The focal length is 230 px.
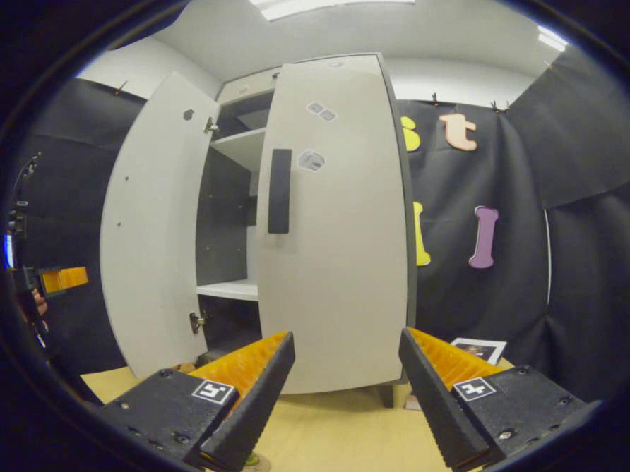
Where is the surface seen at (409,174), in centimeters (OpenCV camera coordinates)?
(17.3, -13.3, 38.0)

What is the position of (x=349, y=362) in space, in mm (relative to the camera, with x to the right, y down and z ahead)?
(55, 257, 340)

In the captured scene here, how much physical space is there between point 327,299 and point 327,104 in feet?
1.391

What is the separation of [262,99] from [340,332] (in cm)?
69.3

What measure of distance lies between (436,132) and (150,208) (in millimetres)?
1119

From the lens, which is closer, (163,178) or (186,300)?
(163,178)

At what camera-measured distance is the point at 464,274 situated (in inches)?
29.51

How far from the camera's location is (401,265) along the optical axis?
36.3 cm

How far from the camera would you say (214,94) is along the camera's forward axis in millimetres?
513

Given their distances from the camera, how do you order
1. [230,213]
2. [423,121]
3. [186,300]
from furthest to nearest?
[423,121] > [230,213] > [186,300]

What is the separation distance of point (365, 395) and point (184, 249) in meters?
0.625

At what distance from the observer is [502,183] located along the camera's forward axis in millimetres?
697

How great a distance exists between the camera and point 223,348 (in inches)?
21.57

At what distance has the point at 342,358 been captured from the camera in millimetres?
341

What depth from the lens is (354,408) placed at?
384mm

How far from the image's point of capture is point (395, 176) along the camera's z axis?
379 millimetres

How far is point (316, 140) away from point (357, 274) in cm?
27.7

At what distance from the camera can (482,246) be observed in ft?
2.378

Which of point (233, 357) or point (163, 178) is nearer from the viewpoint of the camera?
point (233, 357)

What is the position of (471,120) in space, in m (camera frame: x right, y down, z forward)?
(0.750, -0.677, 0.778)

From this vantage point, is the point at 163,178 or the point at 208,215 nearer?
the point at 163,178

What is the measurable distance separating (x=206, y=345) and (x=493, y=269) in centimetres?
108.7

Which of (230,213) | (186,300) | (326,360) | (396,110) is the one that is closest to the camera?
(326,360)
